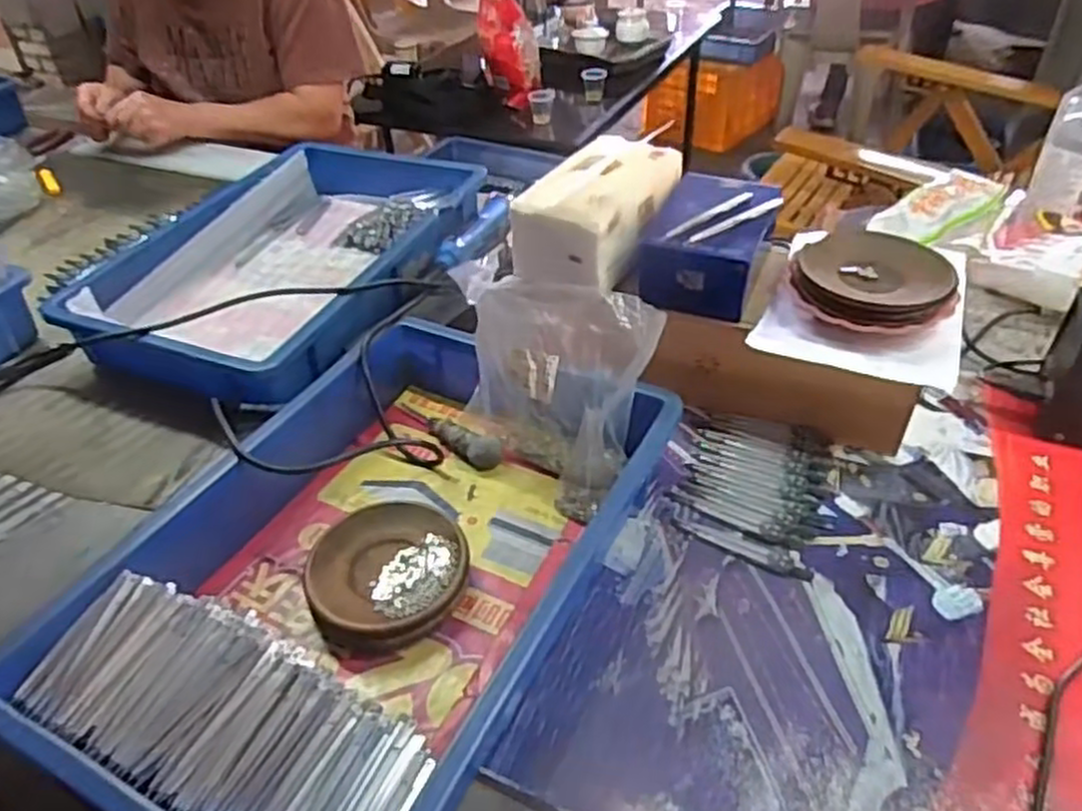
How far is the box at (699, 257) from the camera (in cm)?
67.7
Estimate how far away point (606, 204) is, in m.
0.66
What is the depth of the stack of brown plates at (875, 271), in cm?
63.1
